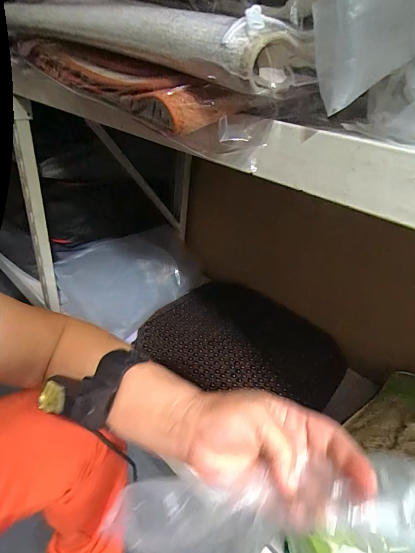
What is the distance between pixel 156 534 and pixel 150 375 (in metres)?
0.113

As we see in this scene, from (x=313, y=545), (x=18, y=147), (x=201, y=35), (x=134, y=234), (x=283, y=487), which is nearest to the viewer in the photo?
(x=283, y=487)

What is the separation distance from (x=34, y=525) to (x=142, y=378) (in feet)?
1.790

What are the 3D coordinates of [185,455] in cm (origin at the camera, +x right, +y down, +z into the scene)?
(-1.7, 13.4, 24.6)

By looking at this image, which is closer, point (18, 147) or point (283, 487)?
point (283, 487)

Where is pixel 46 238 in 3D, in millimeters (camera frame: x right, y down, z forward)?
(-390, -93, 794)

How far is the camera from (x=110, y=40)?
0.372 metres

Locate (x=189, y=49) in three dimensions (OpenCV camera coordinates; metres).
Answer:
(-0.015, -0.182, 0.262)

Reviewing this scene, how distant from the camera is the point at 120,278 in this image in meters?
0.871

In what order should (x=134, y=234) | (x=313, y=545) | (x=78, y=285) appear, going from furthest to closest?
(x=134, y=234) → (x=78, y=285) → (x=313, y=545)

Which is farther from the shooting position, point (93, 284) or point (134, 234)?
point (134, 234)

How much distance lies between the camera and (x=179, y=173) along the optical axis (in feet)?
3.415

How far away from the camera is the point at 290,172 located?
0.937 ft

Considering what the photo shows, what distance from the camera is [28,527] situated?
597mm

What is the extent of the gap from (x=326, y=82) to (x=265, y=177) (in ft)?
0.296

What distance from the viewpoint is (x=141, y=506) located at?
242 mm

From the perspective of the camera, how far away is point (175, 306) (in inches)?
36.67

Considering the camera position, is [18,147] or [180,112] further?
[18,147]

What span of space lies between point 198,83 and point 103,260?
699mm

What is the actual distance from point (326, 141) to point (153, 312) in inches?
27.77

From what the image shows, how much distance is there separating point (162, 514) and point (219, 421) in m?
0.081

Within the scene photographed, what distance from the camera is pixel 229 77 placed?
241 mm

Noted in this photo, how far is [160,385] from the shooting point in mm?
281
